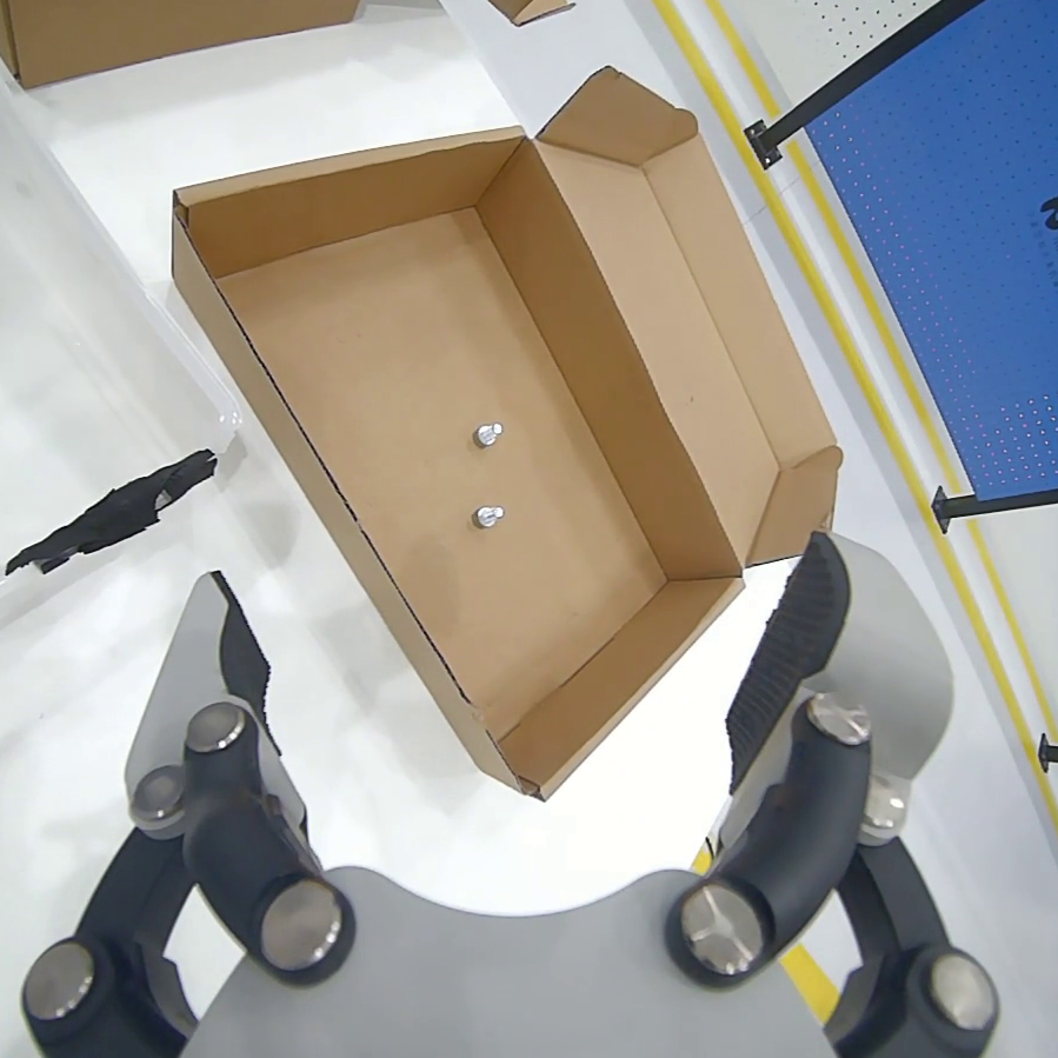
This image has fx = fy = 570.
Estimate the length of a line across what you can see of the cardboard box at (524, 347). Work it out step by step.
Actual size ≈ 33.3 cm
Endpoints: (401, 146), (699, 632)
Size in the image = √((699 - 401)² + (632 - 146)²) = 570 px
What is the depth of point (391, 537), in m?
0.328
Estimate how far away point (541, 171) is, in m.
0.347
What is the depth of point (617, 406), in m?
0.398
